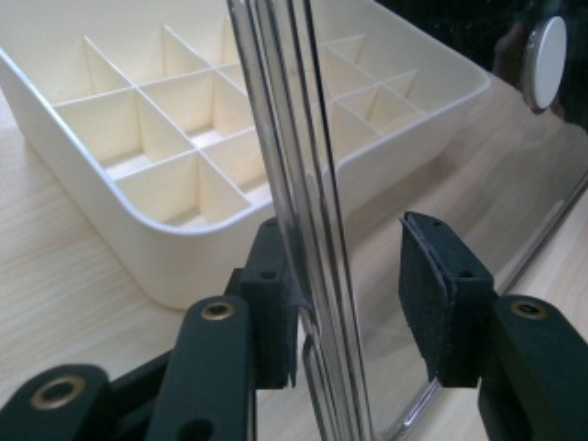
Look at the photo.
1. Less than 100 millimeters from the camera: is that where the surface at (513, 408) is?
Yes.
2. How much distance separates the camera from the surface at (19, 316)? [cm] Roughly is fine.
19 centimeters.
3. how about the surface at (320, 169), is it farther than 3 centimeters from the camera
Yes.
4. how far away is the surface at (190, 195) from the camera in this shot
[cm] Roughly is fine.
24 centimeters.
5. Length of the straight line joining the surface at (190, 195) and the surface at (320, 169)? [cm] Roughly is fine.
18 centimeters.
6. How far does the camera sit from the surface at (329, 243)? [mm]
76 millimeters.
